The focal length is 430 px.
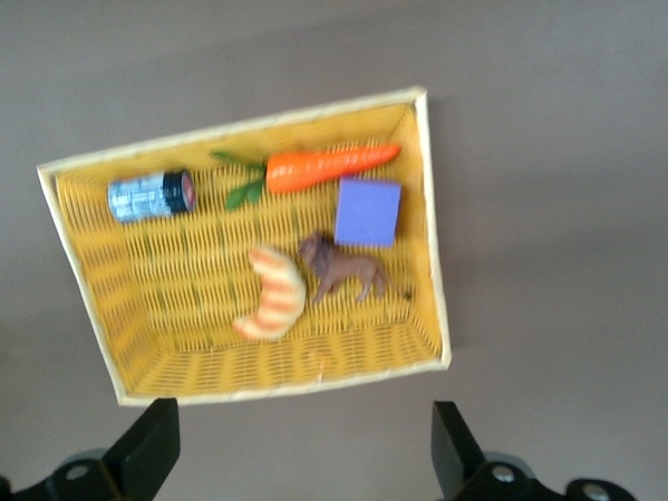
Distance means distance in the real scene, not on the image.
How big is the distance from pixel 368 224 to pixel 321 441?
320mm

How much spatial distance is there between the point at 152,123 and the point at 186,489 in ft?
1.625

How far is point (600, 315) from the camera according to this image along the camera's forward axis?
0.516 meters

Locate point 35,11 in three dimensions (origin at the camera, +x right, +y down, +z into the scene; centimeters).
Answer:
(-31.5, -25.2, 45.7)

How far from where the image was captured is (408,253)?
49.0 cm

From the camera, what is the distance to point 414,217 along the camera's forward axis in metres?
0.456

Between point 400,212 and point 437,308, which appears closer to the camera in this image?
point 437,308

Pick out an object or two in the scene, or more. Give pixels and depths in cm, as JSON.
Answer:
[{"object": "yellow basket", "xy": [102, 330], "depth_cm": 48.3}]

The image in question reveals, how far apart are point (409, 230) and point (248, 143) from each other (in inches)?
7.65

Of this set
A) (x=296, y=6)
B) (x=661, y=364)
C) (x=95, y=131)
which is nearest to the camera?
(x=296, y=6)

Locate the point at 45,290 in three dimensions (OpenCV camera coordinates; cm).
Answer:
(-36.1, 5.0, 53.8)

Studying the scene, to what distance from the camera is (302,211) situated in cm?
49.4

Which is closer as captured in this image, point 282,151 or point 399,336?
point 282,151

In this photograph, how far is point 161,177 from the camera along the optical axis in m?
0.447

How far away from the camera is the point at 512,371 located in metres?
0.539

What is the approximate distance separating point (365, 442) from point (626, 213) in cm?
42.7

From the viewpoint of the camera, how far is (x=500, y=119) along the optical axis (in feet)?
1.529

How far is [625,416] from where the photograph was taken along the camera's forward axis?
1.799 feet
